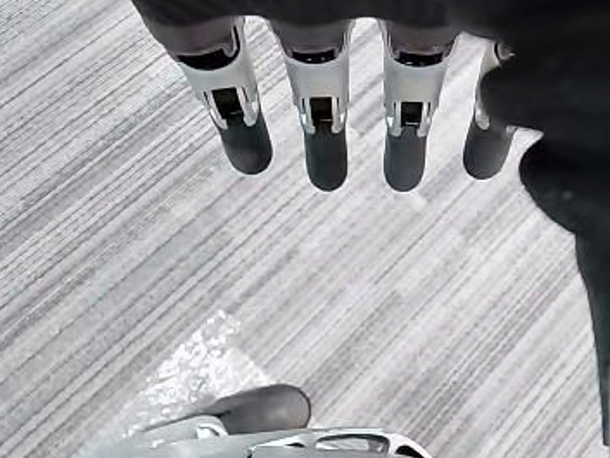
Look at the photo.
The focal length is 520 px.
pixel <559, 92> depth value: 59 mm
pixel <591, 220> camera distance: 61 mm
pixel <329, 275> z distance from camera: 573 mm
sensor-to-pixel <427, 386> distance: 542 mm
